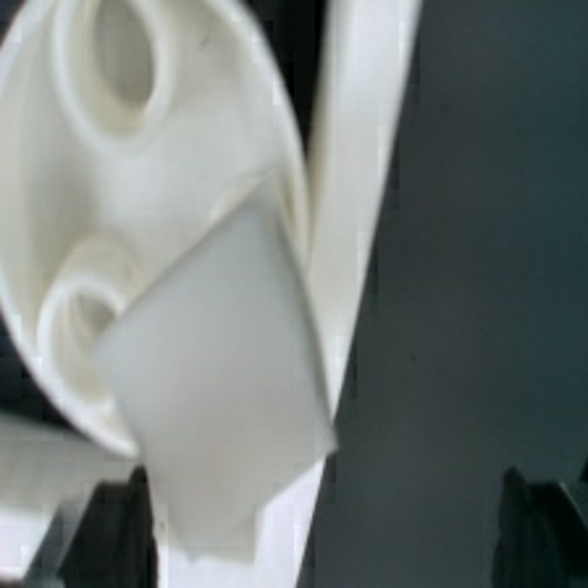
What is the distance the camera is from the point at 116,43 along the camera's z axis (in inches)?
5.73

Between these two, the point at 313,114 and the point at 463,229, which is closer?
the point at 313,114

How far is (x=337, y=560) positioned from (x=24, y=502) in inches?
5.78

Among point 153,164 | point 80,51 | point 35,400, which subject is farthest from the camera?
point 35,400

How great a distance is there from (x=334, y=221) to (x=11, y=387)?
0.467 feet

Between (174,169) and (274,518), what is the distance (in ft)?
0.29

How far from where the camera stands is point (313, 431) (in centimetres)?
8.9

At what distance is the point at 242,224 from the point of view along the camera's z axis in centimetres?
7.7

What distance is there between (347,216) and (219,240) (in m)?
0.07

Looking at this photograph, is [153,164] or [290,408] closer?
[290,408]

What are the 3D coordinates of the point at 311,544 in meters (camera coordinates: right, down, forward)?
(0.007, 0.076, 0.219)

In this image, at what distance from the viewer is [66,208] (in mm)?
153

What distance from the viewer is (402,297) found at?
0.19m

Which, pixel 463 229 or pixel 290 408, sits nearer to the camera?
pixel 290 408

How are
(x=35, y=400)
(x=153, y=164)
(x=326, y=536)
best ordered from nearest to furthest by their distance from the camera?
(x=153, y=164)
(x=35, y=400)
(x=326, y=536)

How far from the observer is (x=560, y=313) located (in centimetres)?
20.3

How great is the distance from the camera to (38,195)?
150mm

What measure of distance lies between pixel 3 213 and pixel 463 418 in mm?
204

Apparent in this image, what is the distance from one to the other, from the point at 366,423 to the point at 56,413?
0.14m

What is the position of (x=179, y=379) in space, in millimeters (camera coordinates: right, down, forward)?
(-24, 10, 83)

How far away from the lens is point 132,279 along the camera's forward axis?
15.8cm

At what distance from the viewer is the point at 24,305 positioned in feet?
0.49

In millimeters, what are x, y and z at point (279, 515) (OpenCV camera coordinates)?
(-8, 54, 174)
